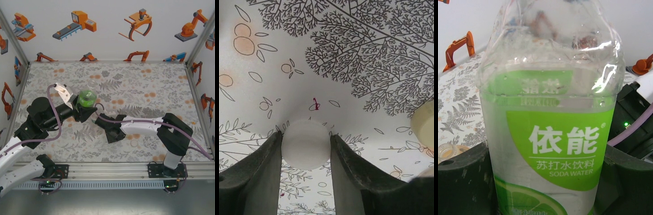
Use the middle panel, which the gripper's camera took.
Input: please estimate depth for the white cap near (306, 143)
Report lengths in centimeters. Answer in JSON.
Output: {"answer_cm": 13.6}
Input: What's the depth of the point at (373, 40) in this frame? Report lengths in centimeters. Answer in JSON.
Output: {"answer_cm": 11.7}
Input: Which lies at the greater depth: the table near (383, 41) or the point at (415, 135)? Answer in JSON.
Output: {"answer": "point at (415, 135)"}
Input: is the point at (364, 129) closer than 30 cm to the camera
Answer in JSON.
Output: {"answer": true}
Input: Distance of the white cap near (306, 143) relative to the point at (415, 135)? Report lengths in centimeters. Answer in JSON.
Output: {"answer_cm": 7.3}
